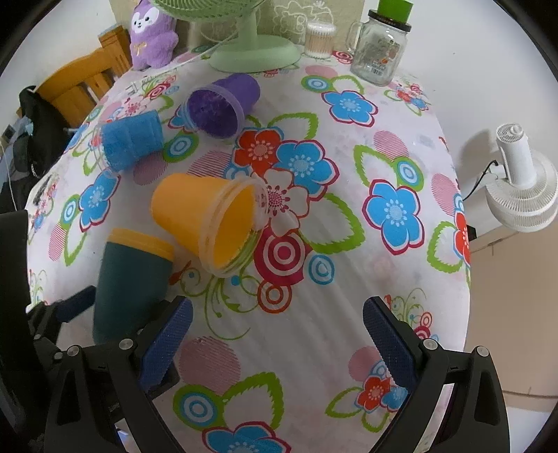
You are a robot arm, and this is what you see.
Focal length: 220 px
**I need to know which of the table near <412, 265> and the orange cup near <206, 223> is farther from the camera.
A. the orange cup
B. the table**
B

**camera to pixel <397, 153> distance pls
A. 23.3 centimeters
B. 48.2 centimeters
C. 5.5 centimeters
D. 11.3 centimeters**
A

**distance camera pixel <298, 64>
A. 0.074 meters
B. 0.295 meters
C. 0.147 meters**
B

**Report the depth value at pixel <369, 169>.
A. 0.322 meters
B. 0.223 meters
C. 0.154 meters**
B

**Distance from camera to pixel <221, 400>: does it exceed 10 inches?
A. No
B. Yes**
A

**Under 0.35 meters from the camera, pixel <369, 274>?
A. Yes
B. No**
A

